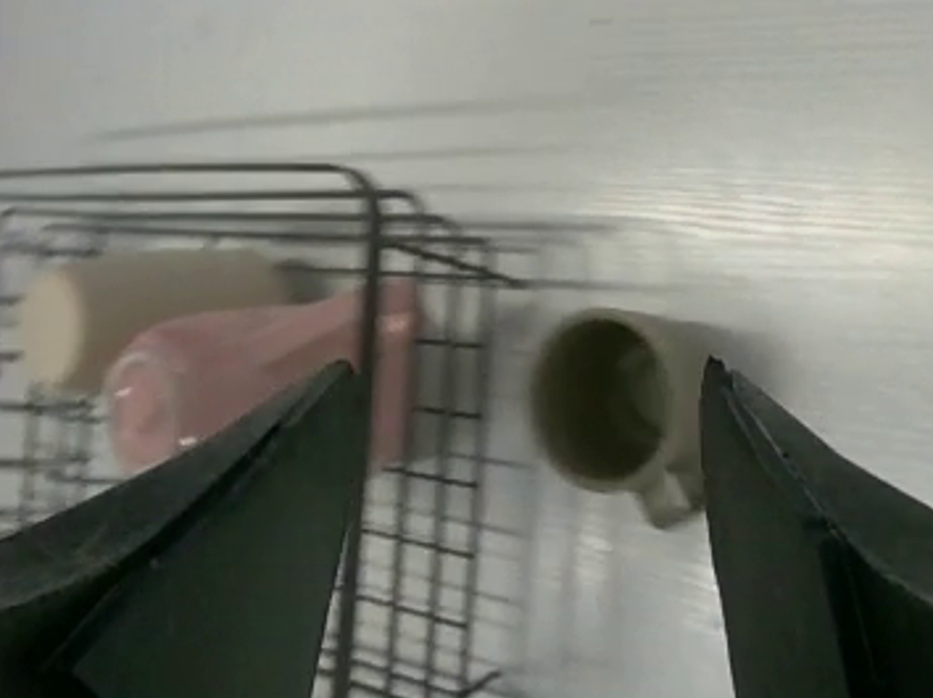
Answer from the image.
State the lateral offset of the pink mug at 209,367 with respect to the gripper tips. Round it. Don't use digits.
Left thirteen centimetres
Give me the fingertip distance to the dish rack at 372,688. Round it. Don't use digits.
Thirty-nine centimetres
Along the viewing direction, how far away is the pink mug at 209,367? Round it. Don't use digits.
Thirty-nine centimetres
